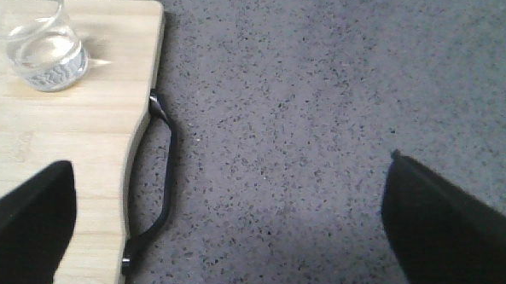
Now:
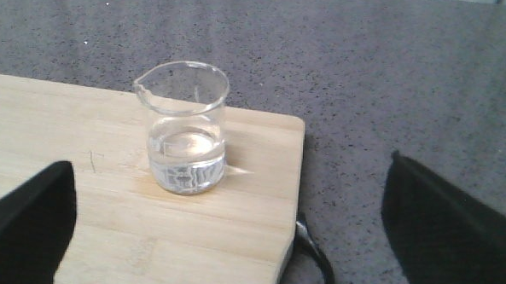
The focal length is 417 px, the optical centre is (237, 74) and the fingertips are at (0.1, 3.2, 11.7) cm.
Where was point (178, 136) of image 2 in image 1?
[37, 43]
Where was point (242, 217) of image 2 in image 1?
[103, 102]
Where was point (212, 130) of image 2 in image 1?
[66, 31]
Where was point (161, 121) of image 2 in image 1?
[10, 41]
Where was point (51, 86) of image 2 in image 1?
out of view
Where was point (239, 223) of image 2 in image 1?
[100, 107]
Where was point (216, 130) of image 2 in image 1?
[69, 31]
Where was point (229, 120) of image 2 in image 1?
[93, 13]
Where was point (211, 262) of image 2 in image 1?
[78, 142]
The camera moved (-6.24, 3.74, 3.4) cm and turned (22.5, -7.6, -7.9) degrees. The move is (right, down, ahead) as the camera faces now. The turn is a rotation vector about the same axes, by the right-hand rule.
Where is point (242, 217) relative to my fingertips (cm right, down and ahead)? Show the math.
Same point in image 1: (103, 102)
Lens distortion: small
With the camera's turn undone = (103, 102) rotated by (-22.5, 7.6, 7.9) degrees = (137, 259)
Shift in x = 137 - 242 = -105 px
Pixels from centre = 137 - 237 = -100 px
Depth = (focal length * move right - pixels from centre * move ahead) / shift = (417 * (-6.24) - (-100) * 3.4) / (-105) = (-2602.08 - (-340)) / (-105) = -2262.08 / (-105) = 21.5 cm
Right of the camera = (x - centre x) * depth / focal length = (242 - 237) * 21.5 / 417 = 0.3 cm
Down from the camera = (y - centre y) * depth / focal length = (217 - 74) * 21.5 / 417 = 7.4 cm
From the fingertips = (right, down, depth) - fingertips = (0.3, 7.4, 21.5) - (0.1, 3.2, 11.7) = (0.2, 4.2, 9.8) cm
Between the fingers? no
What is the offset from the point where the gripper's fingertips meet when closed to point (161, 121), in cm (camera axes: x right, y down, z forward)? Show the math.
Same point in image 1: (10, 41)
Lens distortion: small
With the camera's turn undone = (10, 41) rotated by (-22.5, 7.6, 7.9) degrees = (67, 179)
Shift in x = 67 - 161 = -94 px
Pixels from centre = 67 - 237 = -170 px
Depth = (focal length * move right - pixels from centre * move ahead) / shift = (417 * (-6.24) - (-170) * 3.4) / (-94) = (-2602.08 - (-578)) / (-94) = -2024.08 / (-94) = 21.5 cm
Right of the camera = (x - centre x) * depth / focal length = (161 - 237) * 21.5 / 417 = -3.9 cm
Down from the camera = (y - centre y) * depth / focal length = (121 - 74) * 21.5 / 417 = 2.4 cm
From the fingertips = (right, down, depth) - fingertips = (-3.9, 2.4, 21.5) - (0.1, 3.2, 11.7) = (-4.0, -0.8, 9.8) cm
Between the fingers? no
